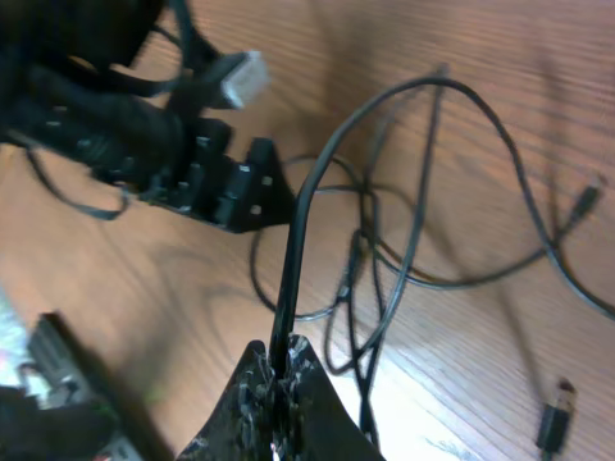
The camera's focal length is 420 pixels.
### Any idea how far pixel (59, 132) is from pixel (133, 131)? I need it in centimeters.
Around 4.1 centimeters.

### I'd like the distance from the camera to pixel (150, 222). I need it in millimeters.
Around 515 millimeters.

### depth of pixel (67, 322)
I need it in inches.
Around 21.9 inches.

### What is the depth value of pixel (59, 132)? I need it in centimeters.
Around 20.8 centimeters.

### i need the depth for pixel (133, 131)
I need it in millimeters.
Around 237 millimeters.

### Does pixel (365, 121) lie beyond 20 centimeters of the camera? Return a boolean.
True

